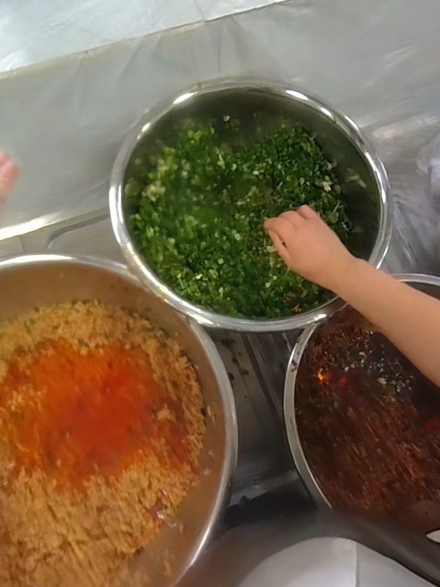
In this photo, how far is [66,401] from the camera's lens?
524mm

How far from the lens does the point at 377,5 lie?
0.519 metres

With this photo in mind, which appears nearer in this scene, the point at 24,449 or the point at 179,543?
the point at 179,543

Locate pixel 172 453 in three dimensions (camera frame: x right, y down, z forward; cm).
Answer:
(-7.0, 23.3, 50.6)

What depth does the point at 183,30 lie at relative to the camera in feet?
1.470

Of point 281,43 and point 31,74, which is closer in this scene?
point 31,74

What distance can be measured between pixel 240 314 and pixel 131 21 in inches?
16.04

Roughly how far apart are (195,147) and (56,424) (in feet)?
1.605

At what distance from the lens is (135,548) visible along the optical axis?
466mm

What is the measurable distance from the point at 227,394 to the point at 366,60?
1.958ft

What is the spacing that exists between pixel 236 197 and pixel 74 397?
42.5cm

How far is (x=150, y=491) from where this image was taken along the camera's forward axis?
1.613ft

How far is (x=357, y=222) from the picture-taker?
0.604m

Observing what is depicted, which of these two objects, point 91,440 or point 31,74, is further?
point 91,440

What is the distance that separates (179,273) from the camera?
1.718 ft

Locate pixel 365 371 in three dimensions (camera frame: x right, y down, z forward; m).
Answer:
(0.243, 0.131, 0.584)

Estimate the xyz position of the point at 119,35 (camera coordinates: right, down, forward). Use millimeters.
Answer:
(-126, -323, 437)

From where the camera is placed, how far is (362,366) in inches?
23.11

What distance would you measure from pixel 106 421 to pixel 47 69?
481mm

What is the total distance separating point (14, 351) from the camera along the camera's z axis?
53.4 cm

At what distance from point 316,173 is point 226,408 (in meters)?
0.407
